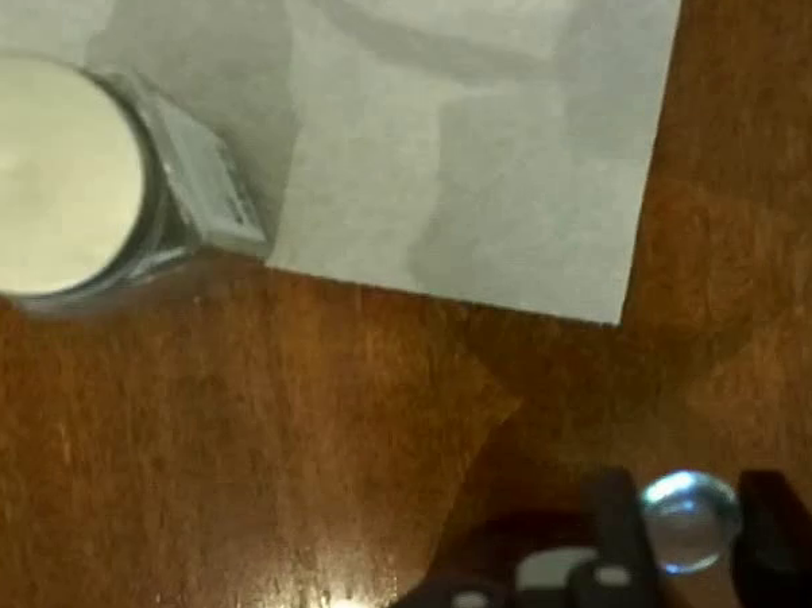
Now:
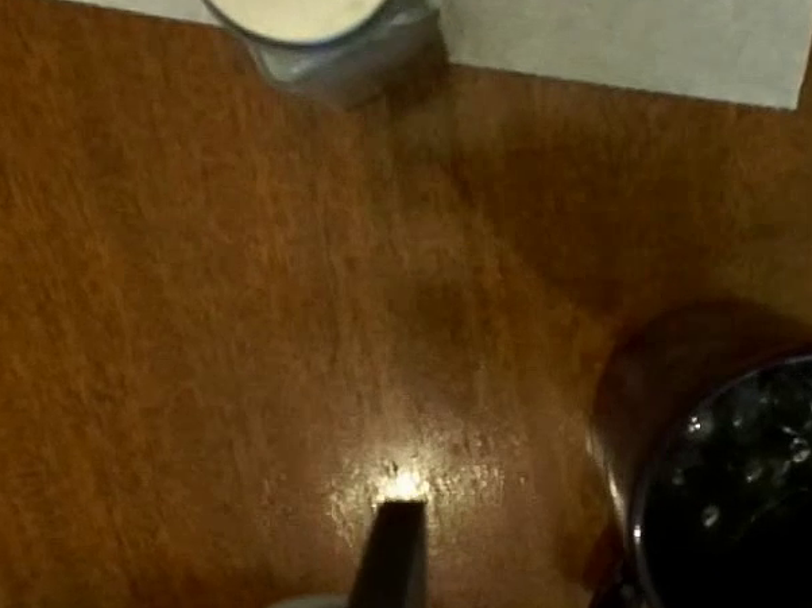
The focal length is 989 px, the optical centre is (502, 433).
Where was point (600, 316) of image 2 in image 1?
[422, 522]
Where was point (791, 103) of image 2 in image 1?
[614, 319]
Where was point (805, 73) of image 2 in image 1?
[628, 291]
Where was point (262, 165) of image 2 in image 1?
[68, 360]
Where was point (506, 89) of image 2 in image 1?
[325, 294]
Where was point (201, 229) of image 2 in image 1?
out of view
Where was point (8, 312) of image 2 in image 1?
out of view
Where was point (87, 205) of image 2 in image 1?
out of view
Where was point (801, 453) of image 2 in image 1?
out of view
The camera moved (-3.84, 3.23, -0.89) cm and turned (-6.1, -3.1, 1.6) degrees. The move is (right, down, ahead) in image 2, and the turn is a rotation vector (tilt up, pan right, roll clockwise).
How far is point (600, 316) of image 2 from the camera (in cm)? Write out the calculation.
Same point in image 1: (422, 522)
Lens distortion: small
With the camera's turn undone = (422, 522) rotated by (6.1, 3.1, -1.6) degrees = (477, 418)
Parallax in x = 477 − 600 = -123 px
Pixels from centre = 477 − 502 = -25 px
Depth = (focal length × move right − pixels from centre × move ahead) ÷ parallax = (989 × (-3.84) − (-25) × (-0.89)) ÷ (-123) = (-3797.76 − 22.25) ÷ (-123) = -3820.01 ÷ (-123) = 31.1 cm
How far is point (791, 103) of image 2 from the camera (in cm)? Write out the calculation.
Same point in image 1: (614, 319)
Lens distortion: small
With the camera's turn undone = (614, 319) rotated by (6.1, 3.1, -1.6) degrees = (666, 205)
Parallax in x = 666 − 791 = -125 px
Pixels from centre = 666 − 502 = 164 px
Depth = (focal length × move right − pixels from centre × move ahead) ÷ parallax = (989 × (-3.84) − 164 × (-0.89)) ÷ (-125) = (-3797.76 − (-145.96)) ÷ (-125) = -3651.8 ÷ (-125) = 29.2 cm
